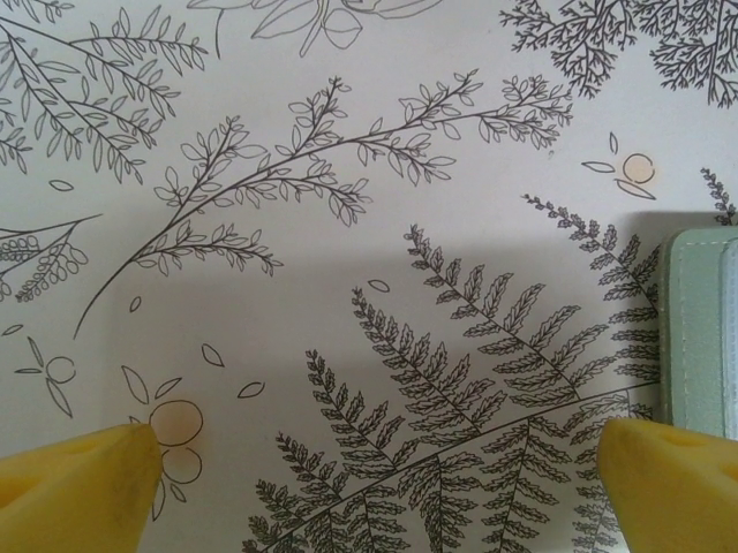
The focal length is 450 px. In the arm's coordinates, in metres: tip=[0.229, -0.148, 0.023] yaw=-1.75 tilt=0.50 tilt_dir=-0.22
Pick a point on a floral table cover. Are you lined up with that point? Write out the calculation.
Floral table cover: at (346, 114)
Spot straight below the gripper: (380, 425)
Error right in the image ≈ -0.007 m
Error up in the image ≈ 0.074 m
Image right, in the arm's axes = (cos(yaw), sin(yaw)) = (cos(-1.75), sin(-1.75)) = (-0.178, -0.984)
Image up, in the arm's axes = (-sin(yaw), cos(yaw)) = (0.984, -0.178)
Move = error right · image right + error up · image up = -0.007 · (-0.178, -0.984) + 0.074 · (0.984, -0.178) = (0.074, -0.006) m
New position = tip + move = (0.229, -0.148) + (0.074, -0.006) = (0.303, -0.154) m
Length of the move = √(0.074² + (-0.006)²) = 0.074 m
Lined up (within 0.02 m)? 0.074 ≥ 0.02, so no
